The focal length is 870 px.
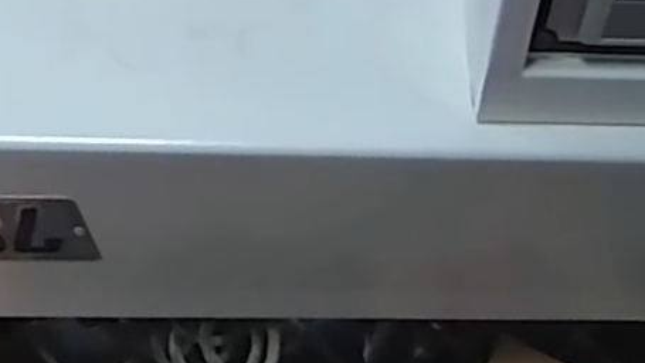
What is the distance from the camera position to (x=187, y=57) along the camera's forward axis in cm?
45.9

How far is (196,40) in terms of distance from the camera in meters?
0.460

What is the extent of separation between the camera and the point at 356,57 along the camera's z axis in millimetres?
459

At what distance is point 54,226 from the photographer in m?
0.483

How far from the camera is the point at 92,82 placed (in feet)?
1.499

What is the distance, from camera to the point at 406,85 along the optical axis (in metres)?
0.452

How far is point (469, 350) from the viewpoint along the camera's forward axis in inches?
33.61

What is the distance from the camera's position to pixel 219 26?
462mm

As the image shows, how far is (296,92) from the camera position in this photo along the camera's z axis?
46.0cm
